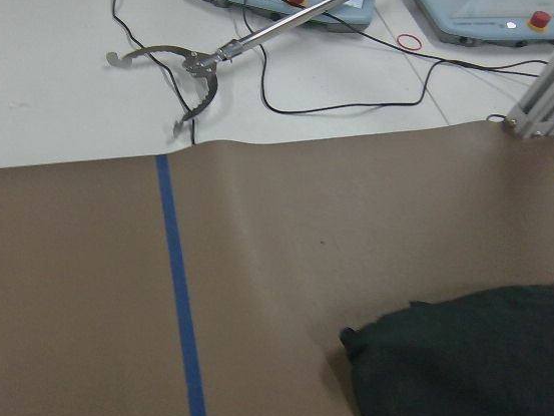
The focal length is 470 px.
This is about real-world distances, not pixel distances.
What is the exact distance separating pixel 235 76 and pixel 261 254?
364 mm

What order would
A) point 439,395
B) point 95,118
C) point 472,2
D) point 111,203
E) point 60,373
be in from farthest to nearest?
point 472,2 > point 95,118 > point 111,203 > point 439,395 > point 60,373

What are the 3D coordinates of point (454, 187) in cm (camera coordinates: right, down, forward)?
(16.8, -1.9, 44.8)

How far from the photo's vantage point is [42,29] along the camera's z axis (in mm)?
655

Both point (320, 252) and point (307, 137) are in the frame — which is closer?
point (320, 252)

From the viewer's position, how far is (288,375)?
1.046 feet

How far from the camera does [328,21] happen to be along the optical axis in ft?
2.425

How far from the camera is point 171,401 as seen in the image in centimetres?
29.7

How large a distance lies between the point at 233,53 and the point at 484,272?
430 mm

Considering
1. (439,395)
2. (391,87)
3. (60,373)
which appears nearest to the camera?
(60,373)

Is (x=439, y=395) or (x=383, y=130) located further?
(x=383, y=130)

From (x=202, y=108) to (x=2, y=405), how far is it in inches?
15.60

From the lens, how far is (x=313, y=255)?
1.246ft

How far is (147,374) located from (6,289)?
0.393 ft

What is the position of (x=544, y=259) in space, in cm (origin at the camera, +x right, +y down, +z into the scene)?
(23.5, 4.5, 41.4)

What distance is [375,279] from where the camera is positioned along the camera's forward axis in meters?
0.376

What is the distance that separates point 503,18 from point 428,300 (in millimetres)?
635

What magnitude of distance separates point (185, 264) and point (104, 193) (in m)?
0.095

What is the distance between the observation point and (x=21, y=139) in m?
0.530

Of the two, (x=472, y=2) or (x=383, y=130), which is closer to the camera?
(x=383, y=130)

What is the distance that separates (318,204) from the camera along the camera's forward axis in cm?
41.2

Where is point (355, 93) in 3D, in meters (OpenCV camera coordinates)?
(0.112, -0.164, 0.678)

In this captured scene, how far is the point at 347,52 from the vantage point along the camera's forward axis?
2.406 feet
